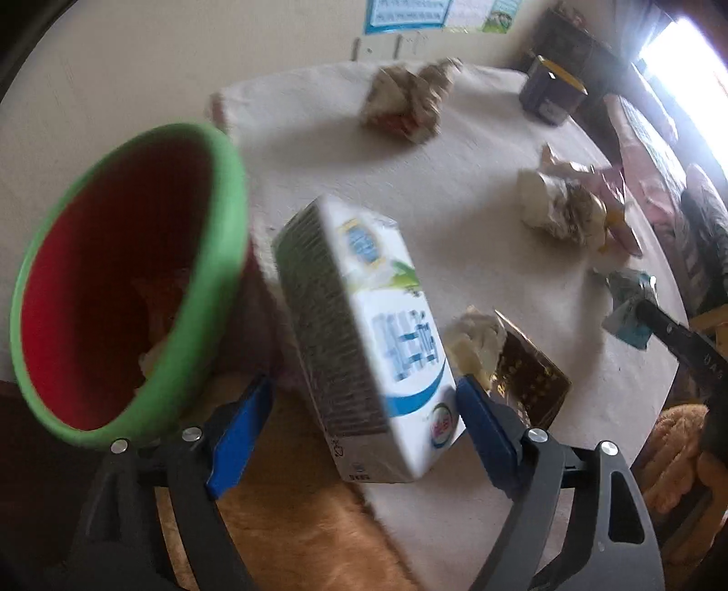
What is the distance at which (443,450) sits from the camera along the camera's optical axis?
0.309ft

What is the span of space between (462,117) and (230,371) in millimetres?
305

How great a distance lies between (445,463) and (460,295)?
0.324 feet

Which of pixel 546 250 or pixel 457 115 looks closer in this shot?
pixel 546 250

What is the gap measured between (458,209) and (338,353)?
0.482 ft

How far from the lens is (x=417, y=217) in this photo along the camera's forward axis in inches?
6.94

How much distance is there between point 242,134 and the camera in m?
0.181

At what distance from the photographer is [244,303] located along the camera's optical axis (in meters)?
0.144

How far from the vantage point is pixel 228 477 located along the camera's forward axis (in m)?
0.064

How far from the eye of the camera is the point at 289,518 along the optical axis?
0.091 m

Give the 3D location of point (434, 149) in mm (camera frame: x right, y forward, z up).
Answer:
(59, 203, 131)

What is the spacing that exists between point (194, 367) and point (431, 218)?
165mm

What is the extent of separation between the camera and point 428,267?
0.543 feet

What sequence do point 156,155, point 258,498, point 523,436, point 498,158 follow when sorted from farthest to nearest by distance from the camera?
point 498,158 > point 156,155 > point 258,498 > point 523,436

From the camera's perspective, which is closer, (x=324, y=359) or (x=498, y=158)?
(x=324, y=359)

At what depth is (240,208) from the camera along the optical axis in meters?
0.123

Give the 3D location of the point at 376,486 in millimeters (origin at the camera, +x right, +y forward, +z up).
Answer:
(6, 121, -92)

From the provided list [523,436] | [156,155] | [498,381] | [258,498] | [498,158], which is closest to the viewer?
[523,436]

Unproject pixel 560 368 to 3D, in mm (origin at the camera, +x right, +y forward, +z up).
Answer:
(138, 158, -44)

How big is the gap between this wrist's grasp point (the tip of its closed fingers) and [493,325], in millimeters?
73

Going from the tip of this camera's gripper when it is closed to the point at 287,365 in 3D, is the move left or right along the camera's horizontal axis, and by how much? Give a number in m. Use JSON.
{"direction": "left", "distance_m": 0.040}

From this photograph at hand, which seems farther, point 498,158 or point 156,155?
point 498,158

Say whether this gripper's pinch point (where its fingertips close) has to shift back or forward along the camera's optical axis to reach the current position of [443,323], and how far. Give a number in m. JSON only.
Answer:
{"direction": "forward", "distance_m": 0.025}

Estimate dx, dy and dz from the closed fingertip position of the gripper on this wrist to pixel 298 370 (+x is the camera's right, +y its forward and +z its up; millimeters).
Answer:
(-33, 6, 2)

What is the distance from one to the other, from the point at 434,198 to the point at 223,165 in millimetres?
140

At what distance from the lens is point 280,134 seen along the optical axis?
0.186m

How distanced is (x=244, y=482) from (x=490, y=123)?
36.3 centimetres
